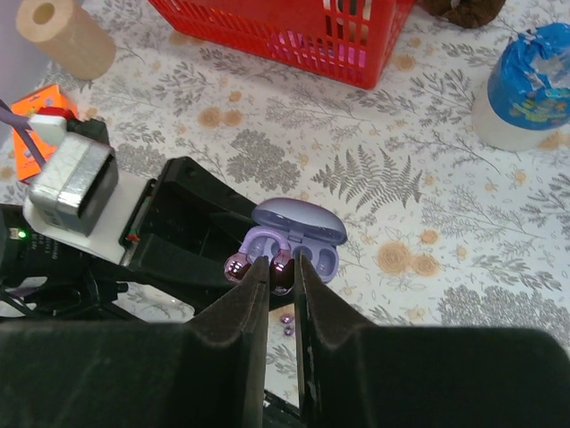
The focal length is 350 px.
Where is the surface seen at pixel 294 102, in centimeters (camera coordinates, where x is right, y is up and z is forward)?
(1.6, 17.8, 56.2)

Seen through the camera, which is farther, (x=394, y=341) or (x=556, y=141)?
(x=556, y=141)

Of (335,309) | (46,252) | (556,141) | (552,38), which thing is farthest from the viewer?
(556,141)

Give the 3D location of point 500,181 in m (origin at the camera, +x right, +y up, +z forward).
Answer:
(0.294, 0.045, 0.475)

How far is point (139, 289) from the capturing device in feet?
1.78

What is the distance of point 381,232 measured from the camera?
0.49 m

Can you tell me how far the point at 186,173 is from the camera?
0.23 m

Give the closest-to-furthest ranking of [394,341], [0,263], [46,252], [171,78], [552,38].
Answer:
[394,341] → [0,263] → [46,252] → [552,38] → [171,78]

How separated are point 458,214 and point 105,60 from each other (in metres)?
0.65

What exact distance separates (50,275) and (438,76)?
0.55 m

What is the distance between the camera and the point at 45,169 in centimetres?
16.7

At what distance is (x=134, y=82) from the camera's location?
635 millimetres

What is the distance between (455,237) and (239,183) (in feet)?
1.05

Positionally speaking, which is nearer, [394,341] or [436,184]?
[394,341]

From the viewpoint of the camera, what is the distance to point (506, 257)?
45.4 centimetres

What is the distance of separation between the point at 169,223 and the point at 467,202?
41.1 centimetres

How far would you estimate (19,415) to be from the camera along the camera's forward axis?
29 millimetres

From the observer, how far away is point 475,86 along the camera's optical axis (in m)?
0.51

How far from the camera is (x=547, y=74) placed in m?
0.37

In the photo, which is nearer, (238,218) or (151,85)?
(238,218)

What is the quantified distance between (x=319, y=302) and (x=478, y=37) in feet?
1.95

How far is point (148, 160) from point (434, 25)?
1.668 feet

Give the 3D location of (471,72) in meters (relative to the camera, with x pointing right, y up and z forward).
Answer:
(0.275, 0.210, 0.517)
